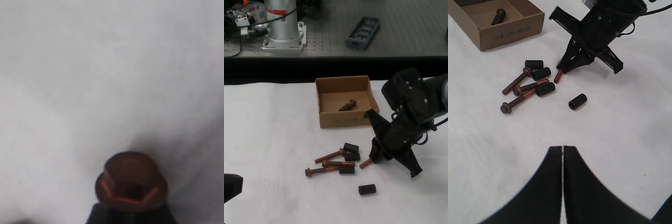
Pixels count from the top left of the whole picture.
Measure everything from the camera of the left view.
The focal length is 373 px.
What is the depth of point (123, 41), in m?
0.10
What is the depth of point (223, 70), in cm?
9.1
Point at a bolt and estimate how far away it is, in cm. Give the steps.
Position in the image: (132, 181)
Edges: (96, 182), (166, 182)
Size in the image = 166 - 96 = 70 px
True size ~ 1.9 cm
Depth = focal length * true size / size in the image = 373 * 1.9 / 70 = 10.1 cm
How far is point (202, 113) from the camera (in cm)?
9.7
